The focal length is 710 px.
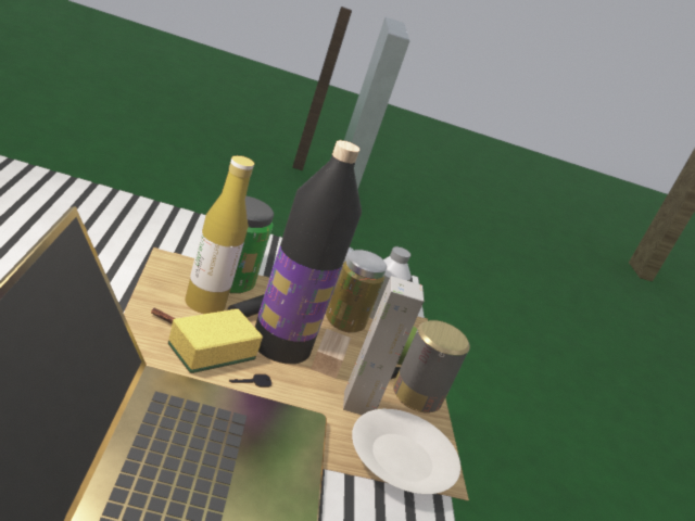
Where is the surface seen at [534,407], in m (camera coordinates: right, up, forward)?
(0.643, -0.505, 2.454)

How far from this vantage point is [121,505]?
689mm

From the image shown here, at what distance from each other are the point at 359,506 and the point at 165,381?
27.3 centimetres

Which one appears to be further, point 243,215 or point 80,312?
point 243,215

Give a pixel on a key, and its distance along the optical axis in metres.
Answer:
(256, 380), 0.931 metres

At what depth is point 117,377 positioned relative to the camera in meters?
0.798

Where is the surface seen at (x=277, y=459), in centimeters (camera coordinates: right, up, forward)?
(-7.9, -22.5, 80.8)

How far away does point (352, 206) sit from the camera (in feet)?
2.929

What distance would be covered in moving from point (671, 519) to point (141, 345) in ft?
6.174

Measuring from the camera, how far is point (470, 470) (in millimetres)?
2066

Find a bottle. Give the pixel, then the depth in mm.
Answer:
[220, 243], 972 mm

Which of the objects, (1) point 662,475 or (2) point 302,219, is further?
(1) point 662,475

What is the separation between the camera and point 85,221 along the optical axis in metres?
1.142

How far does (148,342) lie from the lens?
933 millimetres

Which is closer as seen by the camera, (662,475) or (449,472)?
(449,472)

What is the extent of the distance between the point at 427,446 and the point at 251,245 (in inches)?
15.04

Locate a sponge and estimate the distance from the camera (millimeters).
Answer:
(214,340), 913 millimeters

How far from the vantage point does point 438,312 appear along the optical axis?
282.5 cm

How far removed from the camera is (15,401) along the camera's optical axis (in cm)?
61.3

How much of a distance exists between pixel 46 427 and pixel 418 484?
1.396ft
